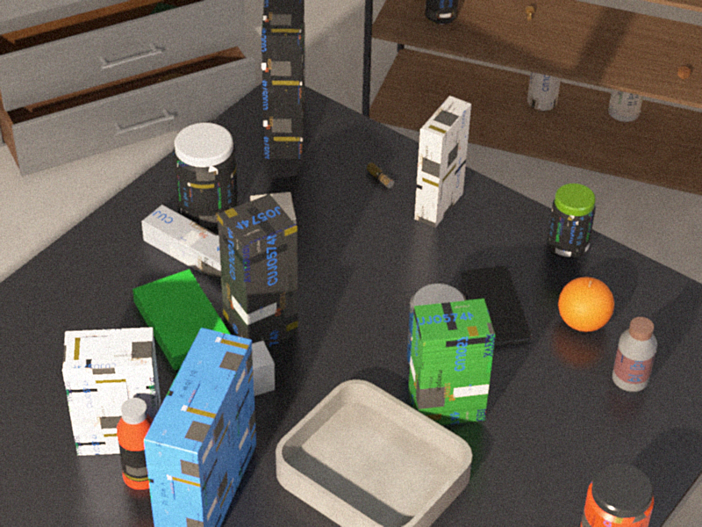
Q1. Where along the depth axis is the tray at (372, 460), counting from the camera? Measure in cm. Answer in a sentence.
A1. It's 193cm away.

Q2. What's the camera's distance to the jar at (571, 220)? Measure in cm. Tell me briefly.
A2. Close to 214cm.

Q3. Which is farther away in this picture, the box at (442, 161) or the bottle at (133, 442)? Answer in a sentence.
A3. I'd go with the box.

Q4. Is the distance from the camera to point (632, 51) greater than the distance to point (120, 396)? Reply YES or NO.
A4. YES

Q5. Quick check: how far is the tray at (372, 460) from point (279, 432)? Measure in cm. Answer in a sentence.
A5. The distance is about 13cm.

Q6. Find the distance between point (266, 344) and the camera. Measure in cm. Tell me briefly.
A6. Roughly 206cm.

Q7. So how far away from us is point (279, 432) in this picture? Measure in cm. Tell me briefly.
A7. 196cm from the camera.

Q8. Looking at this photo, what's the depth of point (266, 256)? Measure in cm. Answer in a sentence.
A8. It's roughly 195cm from the lens.

